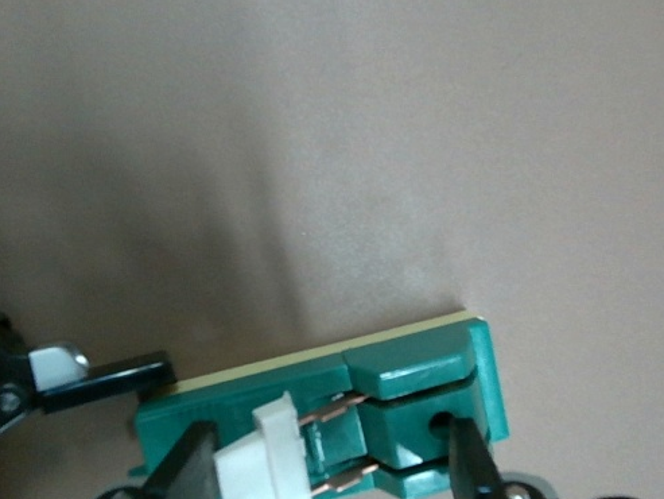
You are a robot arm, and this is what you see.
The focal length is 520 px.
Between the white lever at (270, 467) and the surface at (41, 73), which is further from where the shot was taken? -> surface at (41, 73)
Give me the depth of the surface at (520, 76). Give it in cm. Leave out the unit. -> 20.1
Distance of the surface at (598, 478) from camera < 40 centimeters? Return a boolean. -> true
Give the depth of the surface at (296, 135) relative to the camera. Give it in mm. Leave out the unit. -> 192
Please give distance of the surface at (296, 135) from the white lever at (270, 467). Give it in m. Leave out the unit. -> 0.113
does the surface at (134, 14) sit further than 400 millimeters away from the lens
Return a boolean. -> false
